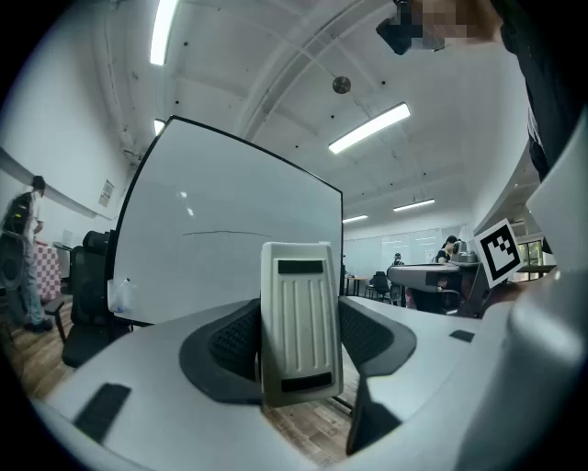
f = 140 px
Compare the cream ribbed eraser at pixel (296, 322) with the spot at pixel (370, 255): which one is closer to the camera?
The cream ribbed eraser at pixel (296, 322)
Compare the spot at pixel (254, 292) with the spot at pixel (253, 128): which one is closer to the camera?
The spot at pixel (254, 292)
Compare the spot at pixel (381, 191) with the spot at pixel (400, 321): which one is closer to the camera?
The spot at pixel (400, 321)
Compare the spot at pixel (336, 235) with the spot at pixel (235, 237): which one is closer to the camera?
The spot at pixel (235, 237)
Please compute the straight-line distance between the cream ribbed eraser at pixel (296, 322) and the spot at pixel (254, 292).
60.5 cm
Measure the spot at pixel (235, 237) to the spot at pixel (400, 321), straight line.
62.7 cm
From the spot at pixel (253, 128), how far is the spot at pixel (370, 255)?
584.3 cm
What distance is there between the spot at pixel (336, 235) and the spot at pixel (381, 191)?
473.9 cm
